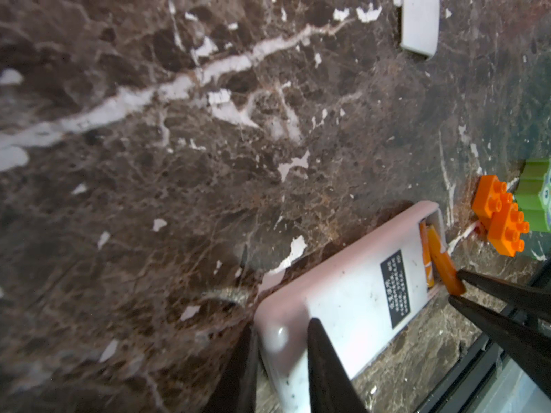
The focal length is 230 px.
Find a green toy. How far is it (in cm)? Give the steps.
Pixel: (537, 195)
Opposite edges: (537, 158), (537, 230)
Span in pixels = 230 - 158 = 72 px
Actual span ≈ 7.2 cm
Depth = focal length * actual span / span in pixels = 230 * 7.2 / 72 = 23.0 cm
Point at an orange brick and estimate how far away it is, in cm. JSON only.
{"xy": [509, 224], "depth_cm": 18.8}
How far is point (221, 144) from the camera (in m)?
0.09
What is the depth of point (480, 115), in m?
0.20
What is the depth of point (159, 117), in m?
0.08
